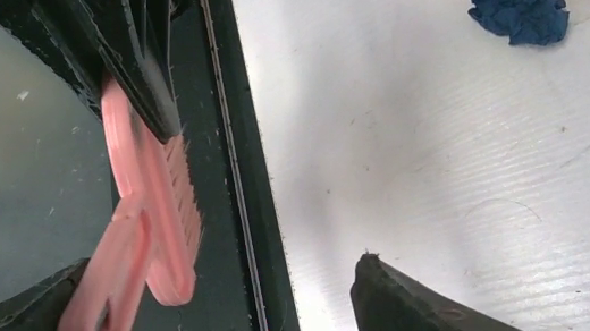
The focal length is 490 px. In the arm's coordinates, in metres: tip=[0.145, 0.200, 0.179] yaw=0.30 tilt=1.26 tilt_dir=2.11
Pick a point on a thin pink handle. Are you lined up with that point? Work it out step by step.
Thin pink handle: at (97, 320)
Spot straight below the gripper: (402, 310)
Gap right in the image ≈ -0.015 m
Gap up in the image ≈ -0.016 m
Image right, in the arm's axes = (cos(yaw), sin(yaw)) = (cos(0.30), sin(0.30)) = (0.955, 0.296)
Image up, in the arm's axes = (-sin(yaw), cos(yaw)) = (-0.296, 0.955)
Move = gap right × image right + gap up × image up = -0.015 × (0.955, 0.296) + (-0.016) × (-0.296, 0.955) = (-0.010, -0.020) m
Goal = tip + move = (0.145, 0.200) + (-0.010, -0.020) = (0.135, 0.180) m
Length of the move = √((-0.010)² + (-0.020)²) = 0.022 m
Lined up (within 0.02 m)? 0.022 ≥ 0.02, so no
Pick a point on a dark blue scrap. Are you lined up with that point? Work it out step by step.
Dark blue scrap: at (517, 10)
Spot straight below the gripper: (402, 310)
Gap right in the image ≈ 0.084 m
Gap up in the image ≈ 0.153 m
Image right, in the arm's axes = (cos(yaw), sin(yaw)) = (cos(0.30), sin(0.30)) = (0.955, 0.296)
Image up, in the arm's axes = (-sin(yaw), cos(yaw)) = (-0.296, 0.955)
Move = gap right × image right + gap up × image up = 0.084 × (0.955, 0.296) + 0.153 × (-0.296, 0.955) = (0.035, 0.171) m
Goal = tip + move = (0.145, 0.200) + (0.035, 0.171) = (0.180, 0.371) m
Length of the move = √(0.035² + 0.171²) = 0.175 m
Lined up (within 0.02 m)? 0.175 ≥ 0.02, so no
